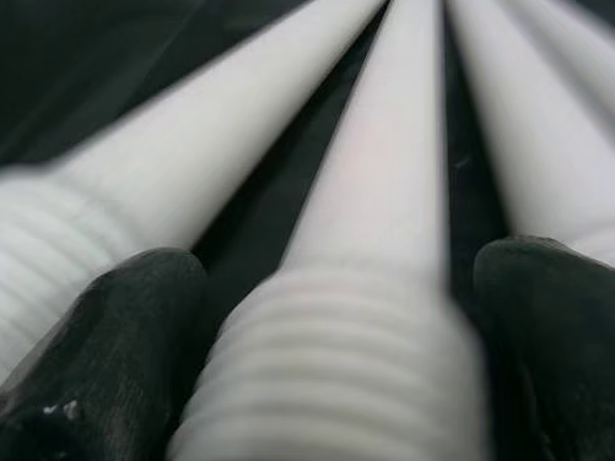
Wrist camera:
Input: Is point (548, 449) at a shallower depth than point (239, 175)?
Output: Yes.
Input: Can you measure point (165, 339) to point (378, 332)? Answer in cm. No need to be exact.
Output: 3 cm.
Input: Check whether point (197, 79) lies at a greater depth than point (298, 399).
Output: Yes.
Input: How far away does point (165, 339) sit from the point where this was shot? Answer in cm. No need to be exact.
Output: 7 cm.
Input: Camera distance of point (378, 332)? Answer in cm. No need to be exact.
Output: 7 cm.
Input: Kindly provide the distance between point (548, 449) and point (298, 399). Answer in cm. No need to be exact.
Output: 3 cm.
Input: What's the depth to point (300, 453)? Answer in cm. No need to be exact.
Output: 6 cm.
